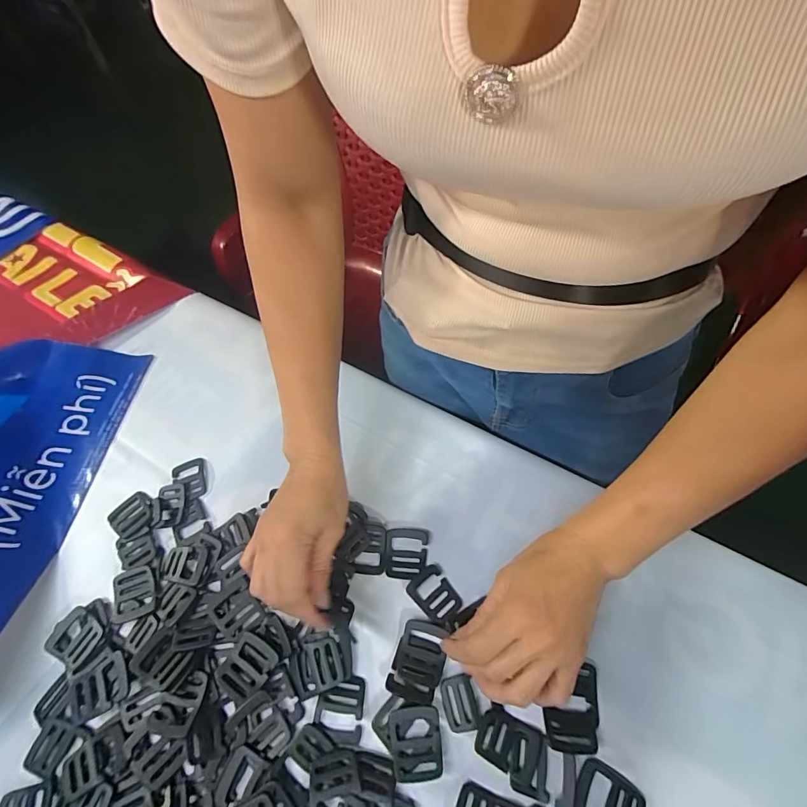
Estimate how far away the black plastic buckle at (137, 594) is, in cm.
37.6
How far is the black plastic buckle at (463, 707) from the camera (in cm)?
32.4
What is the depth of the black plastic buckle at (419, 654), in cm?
34.3
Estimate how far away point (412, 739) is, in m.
0.31
